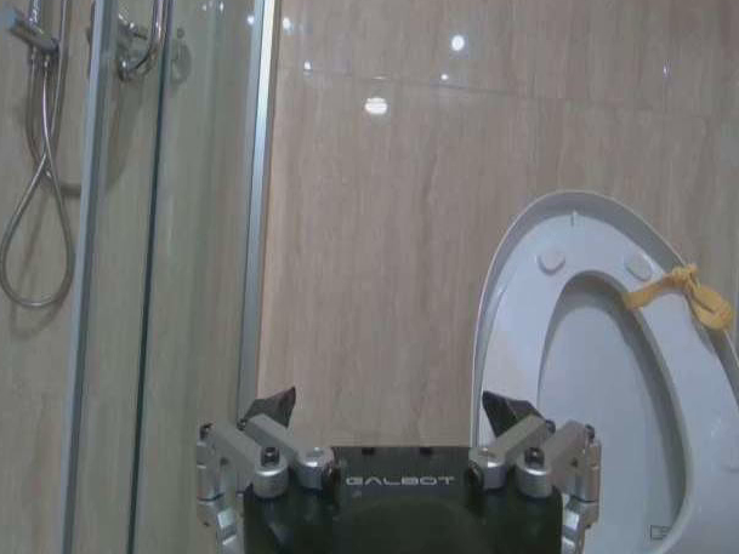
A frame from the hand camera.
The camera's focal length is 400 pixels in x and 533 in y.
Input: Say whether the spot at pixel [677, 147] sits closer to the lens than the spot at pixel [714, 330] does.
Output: no
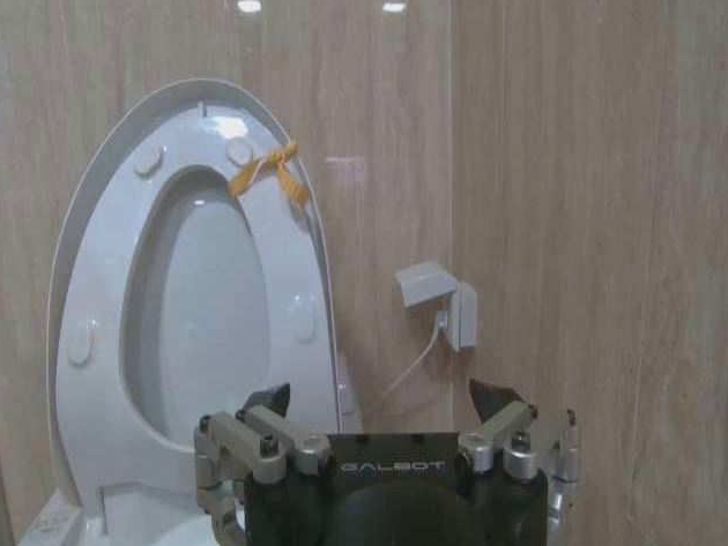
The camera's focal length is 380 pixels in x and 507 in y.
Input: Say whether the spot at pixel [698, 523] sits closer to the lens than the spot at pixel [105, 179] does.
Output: yes
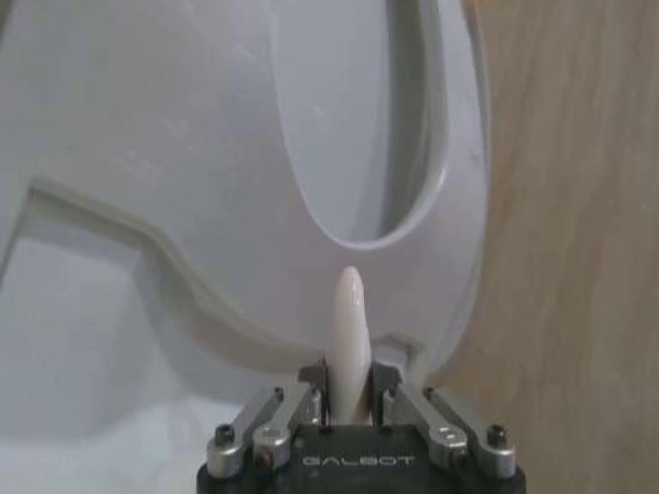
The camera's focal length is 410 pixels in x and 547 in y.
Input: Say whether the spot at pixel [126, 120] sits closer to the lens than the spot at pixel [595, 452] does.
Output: yes
